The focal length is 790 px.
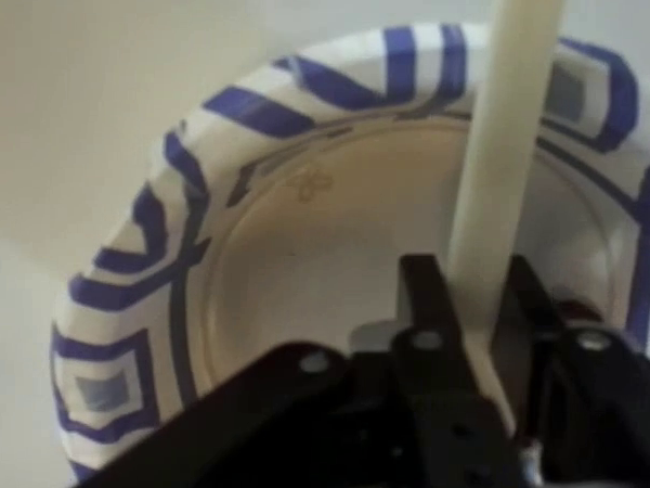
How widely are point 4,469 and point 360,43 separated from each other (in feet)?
0.482

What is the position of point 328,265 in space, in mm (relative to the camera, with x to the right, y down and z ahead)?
(1, 5, 188)

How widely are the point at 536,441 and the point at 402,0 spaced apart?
90mm

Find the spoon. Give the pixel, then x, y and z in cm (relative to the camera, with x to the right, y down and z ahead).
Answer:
[511, 89], at (3.1, -2.6, 13.3)

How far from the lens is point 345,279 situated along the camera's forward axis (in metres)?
0.190

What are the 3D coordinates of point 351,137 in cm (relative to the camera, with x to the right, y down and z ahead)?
(0.6, -2.3, 17.1)

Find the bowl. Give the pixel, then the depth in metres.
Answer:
(103, 383), 0.150 metres

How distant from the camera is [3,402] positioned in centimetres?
19.6

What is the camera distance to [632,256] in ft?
0.602

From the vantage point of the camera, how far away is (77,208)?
17.6cm

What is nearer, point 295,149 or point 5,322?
point 295,149

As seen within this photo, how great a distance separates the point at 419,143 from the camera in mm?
177

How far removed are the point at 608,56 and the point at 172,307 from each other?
0.096 m

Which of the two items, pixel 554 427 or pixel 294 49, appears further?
pixel 294 49

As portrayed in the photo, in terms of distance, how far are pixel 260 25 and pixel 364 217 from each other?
50 millimetres

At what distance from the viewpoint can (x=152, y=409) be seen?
163 mm

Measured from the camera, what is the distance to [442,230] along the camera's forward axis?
7.37 inches

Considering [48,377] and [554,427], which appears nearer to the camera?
[554,427]

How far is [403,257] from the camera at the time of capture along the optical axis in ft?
0.539
